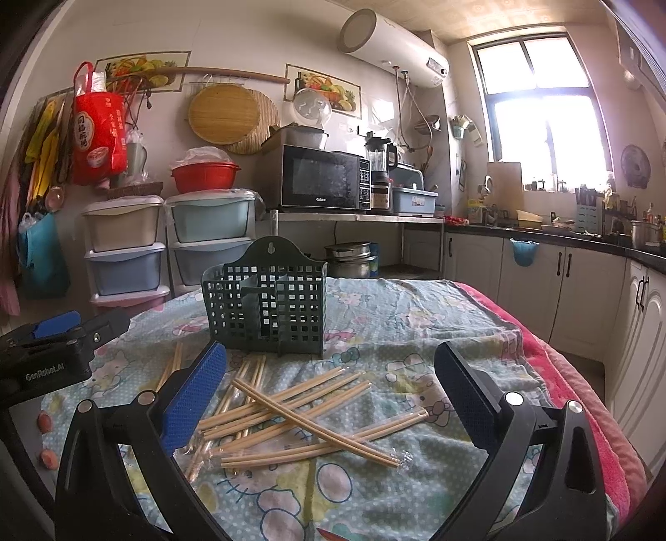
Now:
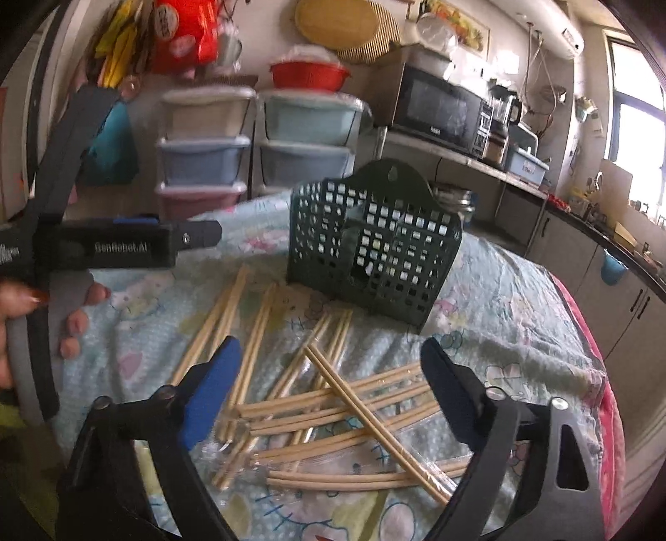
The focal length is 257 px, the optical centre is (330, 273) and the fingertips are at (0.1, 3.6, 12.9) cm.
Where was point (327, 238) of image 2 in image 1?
[234, 307]
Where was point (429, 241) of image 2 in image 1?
[311, 288]
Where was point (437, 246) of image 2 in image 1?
[316, 289]
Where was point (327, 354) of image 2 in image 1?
[250, 384]
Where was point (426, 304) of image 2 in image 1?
[317, 334]
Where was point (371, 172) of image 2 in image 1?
[255, 250]
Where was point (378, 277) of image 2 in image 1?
[277, 325]
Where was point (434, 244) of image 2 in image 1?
[315, 289]
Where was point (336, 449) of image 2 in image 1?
[269, 437]
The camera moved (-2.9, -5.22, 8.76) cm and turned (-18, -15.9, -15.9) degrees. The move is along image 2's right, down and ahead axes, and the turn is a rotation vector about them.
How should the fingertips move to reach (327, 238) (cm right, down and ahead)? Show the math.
In image 1: (234, 307)
Lens distortion: small
With the camera's turn undone = (234, 307) rotated by (18, 15.9, 15.9) degrees = (314, 209)
Shift in y = 209 − 238 = -29 px
Pixels from centre = 209 − 273 = -64 px
Depth = (focal length × move down − pixels from centre × move ahead) ÷ shift = (257 × (-5.22) − (-64) × 8.76) ÷ (-29) = (-1341.54 − (-560.64)) ÷ (-29) = -780.9 ÷ (-29) = 26.9 cm
Right of the camera = (x − centre x) × depth ÷ focal length = (327 − 330) × 26.9 ÷ 257 = -0.3 cm
Down from the camera = (y − centre y) × depth ÷ focal length = (238 − 273) × 26.9 ÷ 257 = -3.7 cm
From the fingertips = (right, down, depth) − fingertips = (-0.3, -3.7, 26.9) − (0.1, 3.6, 12.9) = (-0.4, -7.3, 14.0) cm
Between the fingers? no
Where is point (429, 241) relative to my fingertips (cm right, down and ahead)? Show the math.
In image 1: (311, 288)
Lens distortion: too large to triangulate
Estimated depth ≈ 22.7 cm
Right of the camera ≈ 9.3 cm
Down from the camera ≈ -3.1 cm
From the fingertips = (right, down, depth) − fingertips = (9.3, -3.1, 22.7) − (0.1, 3.6, 12.9) = (9.2, -6.7, 9.8) cm
Between the fingers? no
